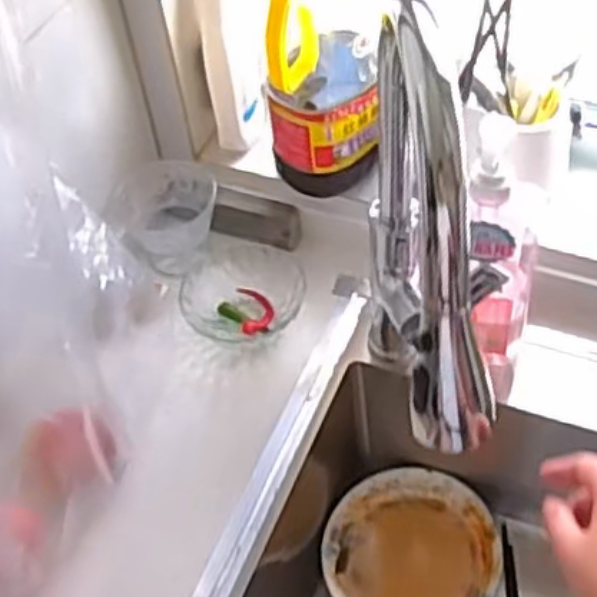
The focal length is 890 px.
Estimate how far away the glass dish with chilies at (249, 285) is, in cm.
88.5
